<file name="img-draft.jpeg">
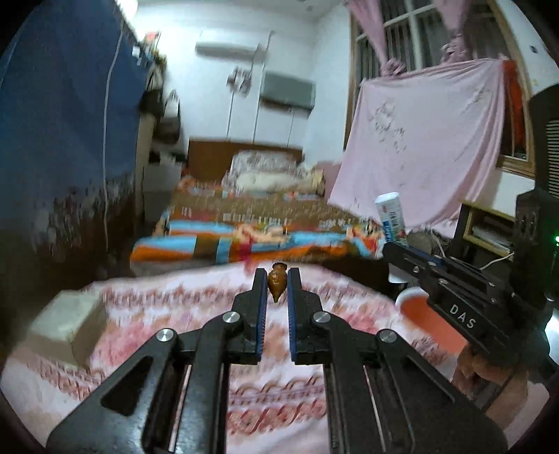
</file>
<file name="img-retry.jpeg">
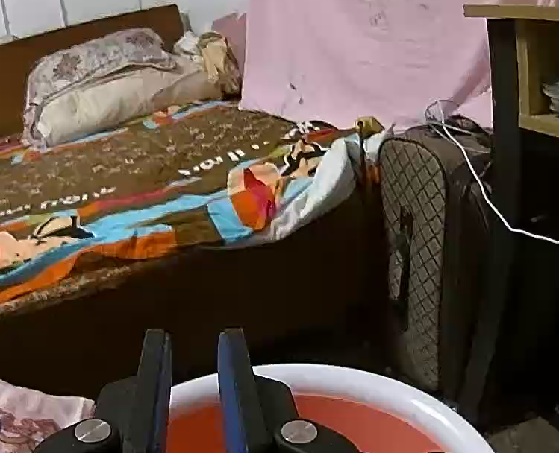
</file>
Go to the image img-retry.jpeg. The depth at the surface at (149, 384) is 0.3 ft.
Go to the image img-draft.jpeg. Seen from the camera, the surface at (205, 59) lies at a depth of 6.6 ft.
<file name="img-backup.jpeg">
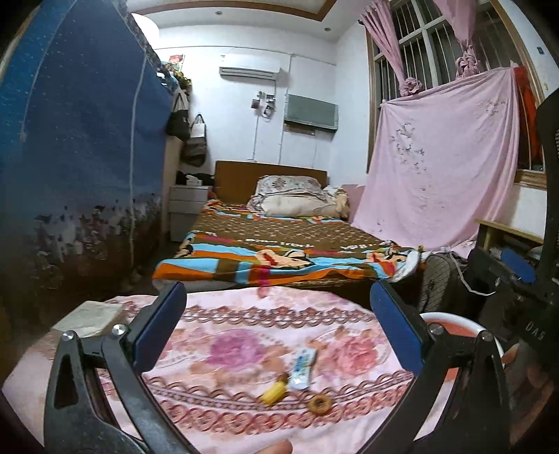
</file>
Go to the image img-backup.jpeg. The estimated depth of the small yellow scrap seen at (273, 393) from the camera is 0.6 ft.
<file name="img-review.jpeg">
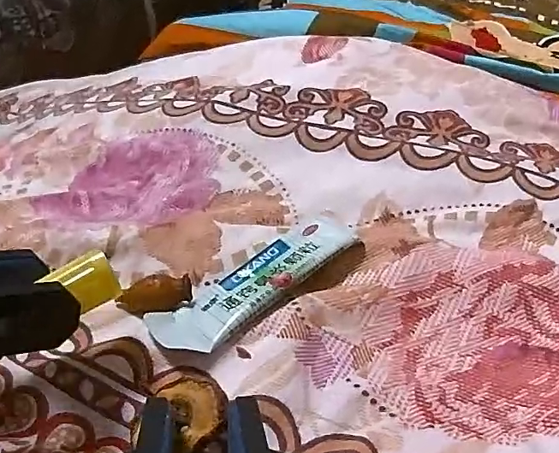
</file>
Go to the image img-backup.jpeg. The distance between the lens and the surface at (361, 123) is 6.7 ft.
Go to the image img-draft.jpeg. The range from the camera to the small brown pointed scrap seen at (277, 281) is 0.4 ft.
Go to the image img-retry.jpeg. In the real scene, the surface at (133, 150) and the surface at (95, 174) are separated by 0.7 ft, point to point.
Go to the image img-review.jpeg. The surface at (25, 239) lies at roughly 0.6 ft from the camera.
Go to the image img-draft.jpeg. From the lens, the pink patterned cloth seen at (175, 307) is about 0.8 ft away.
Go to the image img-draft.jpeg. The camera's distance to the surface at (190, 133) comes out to 7.4 ft.
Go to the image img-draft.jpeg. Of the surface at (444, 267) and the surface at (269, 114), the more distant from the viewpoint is the surface at (269, 114).
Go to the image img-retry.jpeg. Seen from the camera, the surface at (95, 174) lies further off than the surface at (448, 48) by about 0.9 ft.
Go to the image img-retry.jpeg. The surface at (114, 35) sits 6.5 ft from the camera.
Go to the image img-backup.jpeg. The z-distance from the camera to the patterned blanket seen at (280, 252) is 3.5 ft.
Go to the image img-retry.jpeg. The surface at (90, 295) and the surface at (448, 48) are 3.0 ft apart.
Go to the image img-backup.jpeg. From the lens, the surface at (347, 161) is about 7.7 ft away.
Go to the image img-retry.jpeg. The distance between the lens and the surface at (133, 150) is 4.7 ft.
